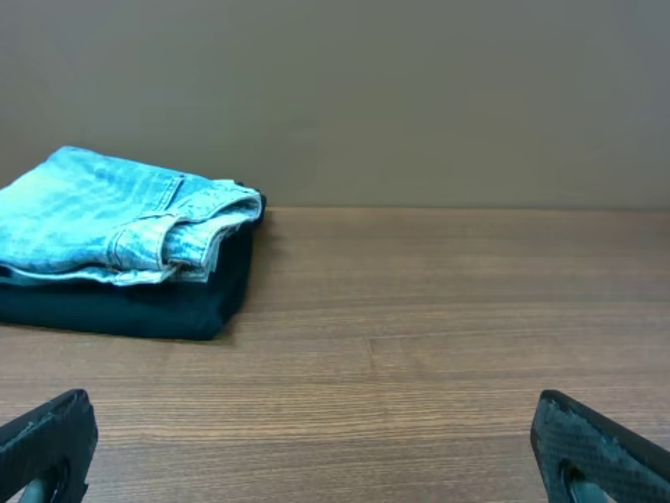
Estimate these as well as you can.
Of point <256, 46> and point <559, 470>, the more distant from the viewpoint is point <256, 46>.
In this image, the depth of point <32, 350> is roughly 352 mm.
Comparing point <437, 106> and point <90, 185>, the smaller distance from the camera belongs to point <90, 185>.
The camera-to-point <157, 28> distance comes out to 502 mm.
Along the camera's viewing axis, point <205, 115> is 556 mm out.
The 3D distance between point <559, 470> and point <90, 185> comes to 524 mm.
